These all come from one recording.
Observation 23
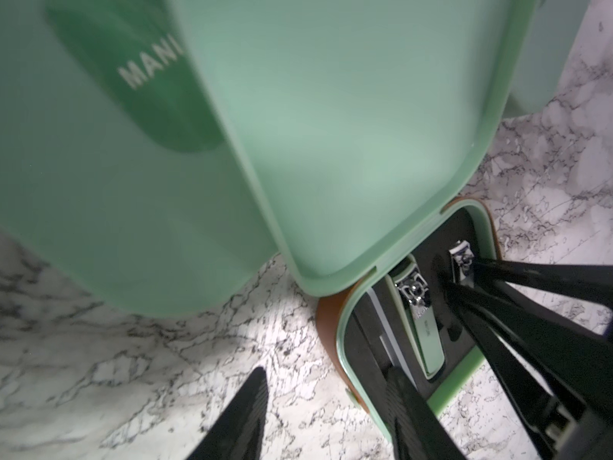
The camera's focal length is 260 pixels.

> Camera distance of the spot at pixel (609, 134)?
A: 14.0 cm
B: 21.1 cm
B
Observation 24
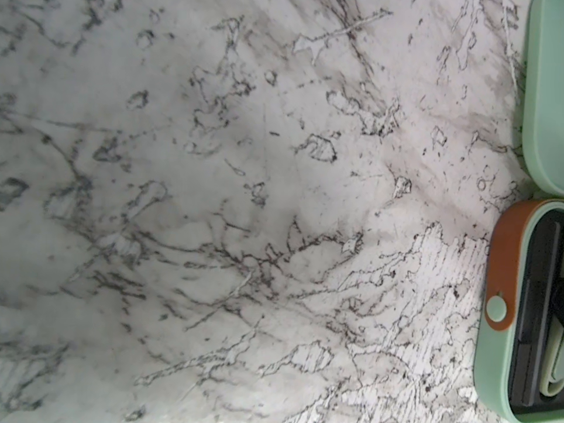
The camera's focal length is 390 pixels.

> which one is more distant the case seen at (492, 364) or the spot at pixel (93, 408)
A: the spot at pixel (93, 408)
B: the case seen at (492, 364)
B
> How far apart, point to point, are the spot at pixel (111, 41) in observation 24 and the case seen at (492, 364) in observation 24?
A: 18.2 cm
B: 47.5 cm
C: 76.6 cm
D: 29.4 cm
A
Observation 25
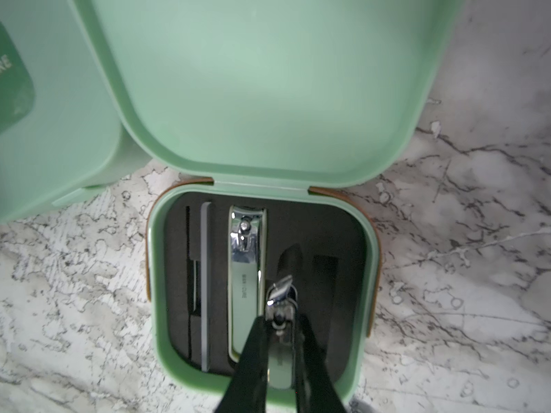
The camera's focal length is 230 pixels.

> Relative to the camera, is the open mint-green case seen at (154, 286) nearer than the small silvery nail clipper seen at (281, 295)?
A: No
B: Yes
A
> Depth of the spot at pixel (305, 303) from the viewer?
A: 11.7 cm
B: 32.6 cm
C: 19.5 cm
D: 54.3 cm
A
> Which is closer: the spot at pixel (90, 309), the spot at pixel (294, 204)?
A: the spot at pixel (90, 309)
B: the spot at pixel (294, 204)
B
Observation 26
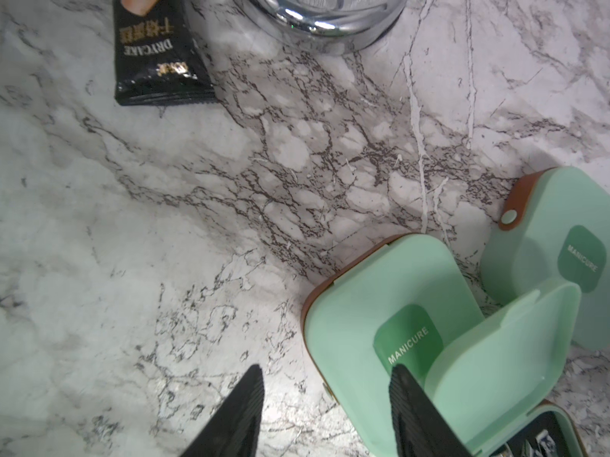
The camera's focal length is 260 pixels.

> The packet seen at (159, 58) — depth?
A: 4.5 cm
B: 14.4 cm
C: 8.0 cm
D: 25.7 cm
B
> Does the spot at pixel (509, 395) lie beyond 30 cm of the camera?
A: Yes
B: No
B
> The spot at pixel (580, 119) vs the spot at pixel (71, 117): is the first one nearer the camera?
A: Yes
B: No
B
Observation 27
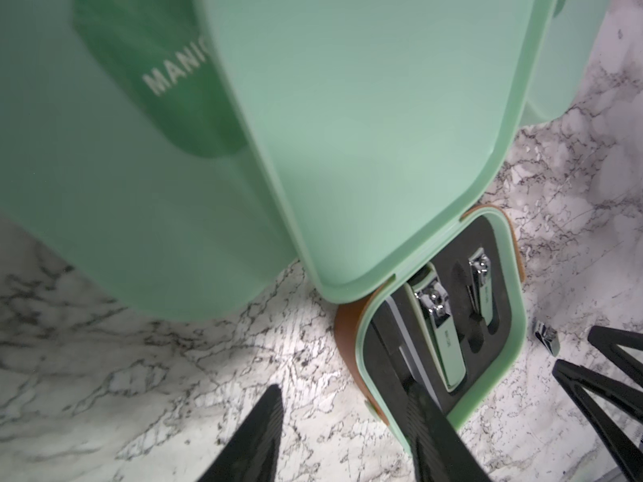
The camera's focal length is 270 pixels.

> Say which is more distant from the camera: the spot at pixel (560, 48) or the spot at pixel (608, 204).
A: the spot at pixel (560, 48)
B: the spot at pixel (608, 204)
B
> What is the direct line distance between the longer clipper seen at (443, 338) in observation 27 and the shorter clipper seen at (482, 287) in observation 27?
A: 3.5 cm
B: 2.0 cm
A
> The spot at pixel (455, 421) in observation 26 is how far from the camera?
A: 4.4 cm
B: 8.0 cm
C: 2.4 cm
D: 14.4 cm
D
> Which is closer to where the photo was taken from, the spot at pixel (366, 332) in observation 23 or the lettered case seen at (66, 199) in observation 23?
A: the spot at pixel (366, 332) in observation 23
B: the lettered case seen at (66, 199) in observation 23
B
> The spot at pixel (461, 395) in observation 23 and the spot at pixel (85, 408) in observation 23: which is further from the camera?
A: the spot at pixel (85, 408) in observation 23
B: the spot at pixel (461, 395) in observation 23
B
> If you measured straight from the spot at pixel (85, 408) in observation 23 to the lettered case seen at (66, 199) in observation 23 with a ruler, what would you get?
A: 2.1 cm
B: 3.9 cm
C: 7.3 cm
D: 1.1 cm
C
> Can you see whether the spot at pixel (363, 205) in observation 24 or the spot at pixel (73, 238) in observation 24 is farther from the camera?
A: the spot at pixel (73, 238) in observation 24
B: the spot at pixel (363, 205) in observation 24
B
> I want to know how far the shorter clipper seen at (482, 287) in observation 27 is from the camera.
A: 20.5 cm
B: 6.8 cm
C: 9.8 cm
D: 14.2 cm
D
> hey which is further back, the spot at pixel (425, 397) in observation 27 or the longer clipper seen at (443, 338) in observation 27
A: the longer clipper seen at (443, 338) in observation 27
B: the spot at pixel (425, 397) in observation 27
A
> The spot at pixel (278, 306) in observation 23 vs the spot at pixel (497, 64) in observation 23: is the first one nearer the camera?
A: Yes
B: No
B
